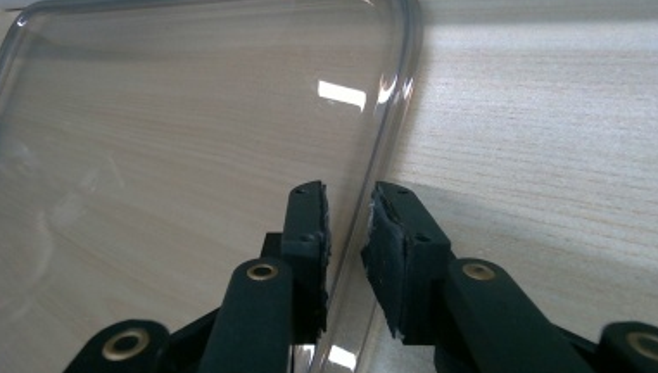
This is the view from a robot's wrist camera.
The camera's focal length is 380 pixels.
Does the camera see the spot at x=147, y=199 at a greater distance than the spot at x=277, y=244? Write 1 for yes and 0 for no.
1
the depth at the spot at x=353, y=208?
11.3 centimetres
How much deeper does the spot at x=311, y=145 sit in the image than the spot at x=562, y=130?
3.5 centimetres
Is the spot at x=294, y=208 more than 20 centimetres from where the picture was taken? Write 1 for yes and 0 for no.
0
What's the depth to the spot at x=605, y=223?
8.8 centimetres
